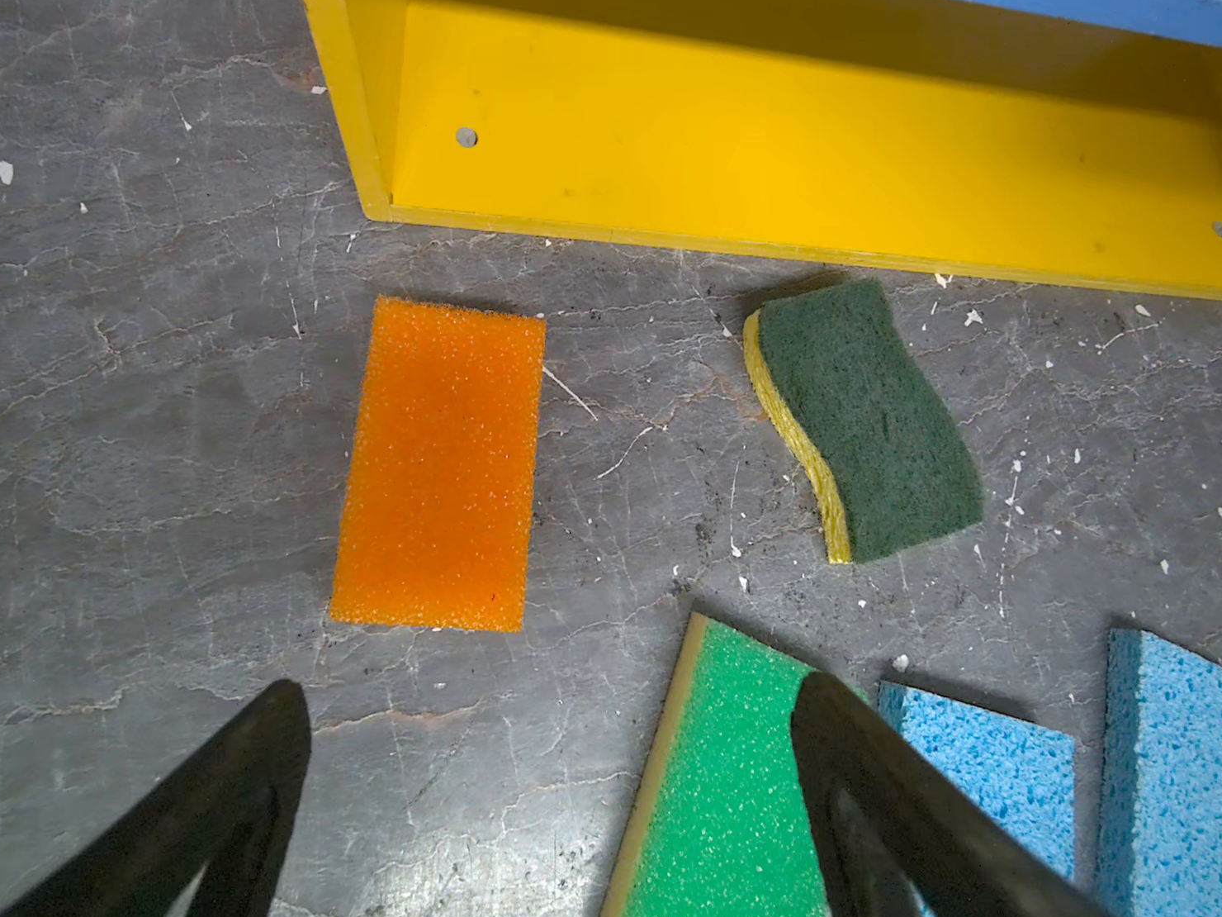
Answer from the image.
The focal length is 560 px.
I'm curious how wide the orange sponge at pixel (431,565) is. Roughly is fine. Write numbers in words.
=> Sixty-seven millimetres.
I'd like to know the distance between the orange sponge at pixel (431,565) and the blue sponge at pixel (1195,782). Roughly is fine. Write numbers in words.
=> Three hundred twenty-five millimetres.
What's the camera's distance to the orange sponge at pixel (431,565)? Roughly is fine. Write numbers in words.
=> One hundred ninety-nine millimetres.
